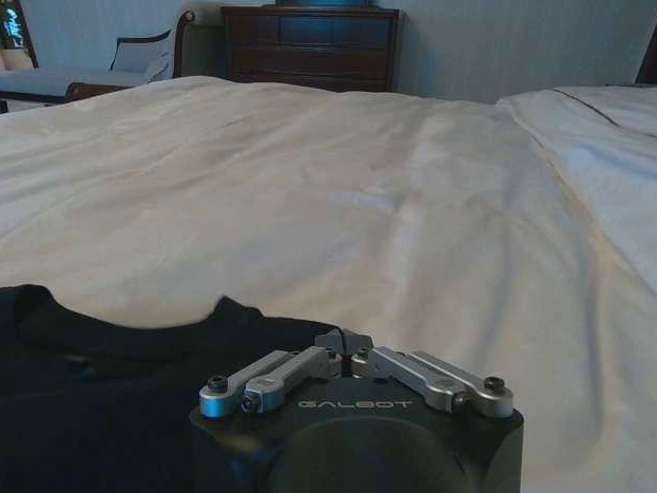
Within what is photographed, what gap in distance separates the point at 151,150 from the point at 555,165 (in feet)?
2.131

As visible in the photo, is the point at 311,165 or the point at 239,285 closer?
the point at 239,285

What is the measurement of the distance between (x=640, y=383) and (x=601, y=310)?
88 millimetres

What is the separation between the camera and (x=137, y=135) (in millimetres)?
740

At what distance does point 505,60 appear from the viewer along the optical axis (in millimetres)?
2891

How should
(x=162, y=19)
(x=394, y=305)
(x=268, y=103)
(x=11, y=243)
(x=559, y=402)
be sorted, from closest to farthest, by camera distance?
(x=559, y=402) → (x=394, y=305) → (x=11, y=243) → (x=268, y=103) → (x=162, y=19)

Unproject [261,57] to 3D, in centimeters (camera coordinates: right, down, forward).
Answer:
(-45.7, -128.2, 278.8)

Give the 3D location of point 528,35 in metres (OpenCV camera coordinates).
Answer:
(1.353, -1.426, 2.792)

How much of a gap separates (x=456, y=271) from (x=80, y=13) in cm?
426.7

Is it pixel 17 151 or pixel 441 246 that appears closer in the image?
pixel 441 246

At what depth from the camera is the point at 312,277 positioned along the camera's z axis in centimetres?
38.9

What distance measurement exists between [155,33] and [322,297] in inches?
148.65

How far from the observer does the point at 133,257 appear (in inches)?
15.21

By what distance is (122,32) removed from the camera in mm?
3424

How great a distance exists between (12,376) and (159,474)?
0.131 meters

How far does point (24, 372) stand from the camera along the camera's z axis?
0.849ft

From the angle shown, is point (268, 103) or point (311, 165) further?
point (268, 103)

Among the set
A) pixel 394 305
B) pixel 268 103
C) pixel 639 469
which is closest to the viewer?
pixel 639 469

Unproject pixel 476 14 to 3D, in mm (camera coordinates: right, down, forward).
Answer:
(1004, -1580, 2808)

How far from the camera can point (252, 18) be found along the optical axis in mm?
2691

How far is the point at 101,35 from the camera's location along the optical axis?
3487 millimetres

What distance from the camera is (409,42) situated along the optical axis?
2.980 meters

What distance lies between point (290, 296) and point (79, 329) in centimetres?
16.4
